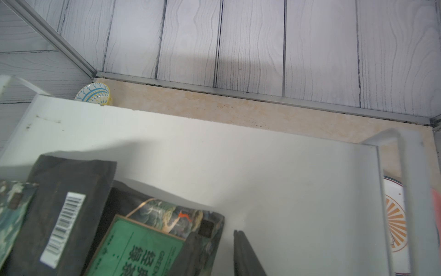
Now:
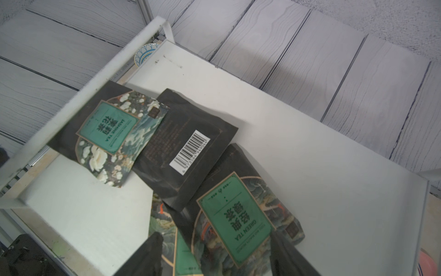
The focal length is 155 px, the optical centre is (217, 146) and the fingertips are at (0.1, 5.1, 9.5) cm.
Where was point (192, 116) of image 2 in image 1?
[63, 177]
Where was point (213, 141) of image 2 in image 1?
[89, 196]
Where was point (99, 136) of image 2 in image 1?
out of view
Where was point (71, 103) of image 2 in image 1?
out of view
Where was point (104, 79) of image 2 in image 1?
out of view
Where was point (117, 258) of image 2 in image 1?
out of view
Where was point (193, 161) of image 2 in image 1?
[67, 238]
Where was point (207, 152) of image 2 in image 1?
[83, 216]
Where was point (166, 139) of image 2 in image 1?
[36, 224]
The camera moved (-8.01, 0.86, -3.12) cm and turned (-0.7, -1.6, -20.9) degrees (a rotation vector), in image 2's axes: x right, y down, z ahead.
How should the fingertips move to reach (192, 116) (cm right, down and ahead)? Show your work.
Same point in image 1: (63, 177)
Lens distortion: small
With the camera's turn undone = (63, 177) rotated by (0.7, 1.6, 20.9) degrees = (71, 120)
Parallax in x = 71 - 192 = -121 px
Pixels from centre = 71 - 217 = -146 px
Depth = (focal length · move right - pixels from centre · move ahead) / parallax = (155 · (-8.01) - (-146) · (-3.12)) / (-121) = (-1241.55 - 455.52) / (-121) = -1697.07 / (-121) = 14.0 cm
Right of the camera ≈ -2.3 cm
Down from the camera ≈ -2.5 cm
Offset = (right, down, depth) - fingertips = (-2.3, -2.5, 14.0) - (0.1, 5.1, 9.5) = (-2.4, -7.6, 4.5) cm
If I closed now, would that point be between the fingertips? no
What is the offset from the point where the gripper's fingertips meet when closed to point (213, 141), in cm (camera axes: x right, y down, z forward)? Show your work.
Same point in image 1: (89, 196)
Lens distortion: small
With the camera's turn undone = (89, 196) rotated by (0.7, 1.6, 20.9) degrees = (88, 146)
Parallax in x = 88 - 213 = -125 px
Pixels from centre = 88 - 217 = -129 px
Depth = (focal length · move right - pixels from centre · move ahead) / parallax = (155 · (-8.01) - (-129) · (-3.12)) / (-125) = (-1241.55 - 402.48) / (-125) = -1644.03 / (-125) = 13.2 cm
Right of the camera = (x - centre x) · depth / focal length = (213 - 217) · 13.2 / 155 = -0.3 cm
Down from the camera = (y - centre y) · depth / focal length = (141 - 146) · 13.2 / 155 = -0.4 cm
Offset = (right, down, depth) - fingertips = (-0.3, -0.4, 13.2) - (0.1, 5.1, 9.5) = (-0.4, -5.5, 3.7) cm
If I closed now, would that point be between the fingertips? no
